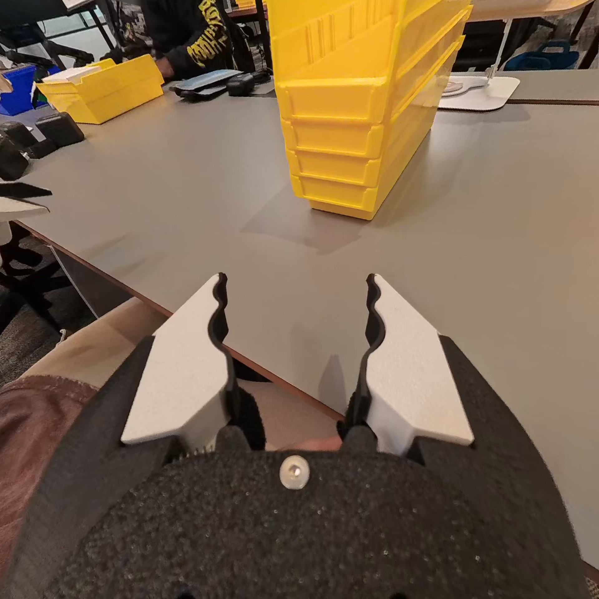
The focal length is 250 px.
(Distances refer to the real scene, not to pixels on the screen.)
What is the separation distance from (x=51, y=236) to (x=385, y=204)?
1.563ft

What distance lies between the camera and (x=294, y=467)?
0.05 metres

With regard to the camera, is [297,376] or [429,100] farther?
[429,100]

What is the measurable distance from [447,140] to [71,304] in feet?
5.36

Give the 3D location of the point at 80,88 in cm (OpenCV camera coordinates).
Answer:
(-59.4, -57.2, 68.2)

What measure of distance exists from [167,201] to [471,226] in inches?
16.19

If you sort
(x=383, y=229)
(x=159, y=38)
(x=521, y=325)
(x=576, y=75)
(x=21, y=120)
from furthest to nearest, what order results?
(x=159, y=38)
(x=21, y=120)
(x=576, y=75)
(x=383, y=229)
(x=521, y=325)

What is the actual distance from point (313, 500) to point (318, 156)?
26.5 centimetres

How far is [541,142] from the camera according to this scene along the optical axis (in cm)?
33.8

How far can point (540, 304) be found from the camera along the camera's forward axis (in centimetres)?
19.8

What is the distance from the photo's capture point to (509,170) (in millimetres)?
309

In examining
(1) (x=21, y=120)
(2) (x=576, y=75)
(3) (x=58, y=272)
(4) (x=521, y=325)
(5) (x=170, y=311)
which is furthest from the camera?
(3) (x=58, y=272)

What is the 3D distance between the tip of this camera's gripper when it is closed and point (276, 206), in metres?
0.21

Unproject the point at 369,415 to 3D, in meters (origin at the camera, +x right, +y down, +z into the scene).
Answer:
(0.020, 0.033, 0.072)

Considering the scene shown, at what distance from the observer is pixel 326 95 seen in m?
0.20

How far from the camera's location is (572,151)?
0.32m

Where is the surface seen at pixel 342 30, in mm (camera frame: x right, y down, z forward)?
(45, -283, 264)

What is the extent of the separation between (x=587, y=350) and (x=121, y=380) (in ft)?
0.88

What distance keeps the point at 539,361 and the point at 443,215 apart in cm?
17.2

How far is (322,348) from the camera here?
0.665ft

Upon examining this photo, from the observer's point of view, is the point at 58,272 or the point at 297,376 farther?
the point at 58,272

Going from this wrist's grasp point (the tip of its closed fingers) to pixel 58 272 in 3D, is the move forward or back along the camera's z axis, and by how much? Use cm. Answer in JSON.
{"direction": "forward", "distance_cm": 109.9}

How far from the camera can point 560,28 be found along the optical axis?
2.46m

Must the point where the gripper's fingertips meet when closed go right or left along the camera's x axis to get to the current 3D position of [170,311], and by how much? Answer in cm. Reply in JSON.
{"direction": "left", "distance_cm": 12.8}

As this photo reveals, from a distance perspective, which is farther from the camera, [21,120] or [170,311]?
[21,120]

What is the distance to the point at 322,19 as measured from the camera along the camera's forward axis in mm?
233

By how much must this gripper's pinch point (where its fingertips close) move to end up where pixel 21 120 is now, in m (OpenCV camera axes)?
(-1.050, -0.661, 0.799)
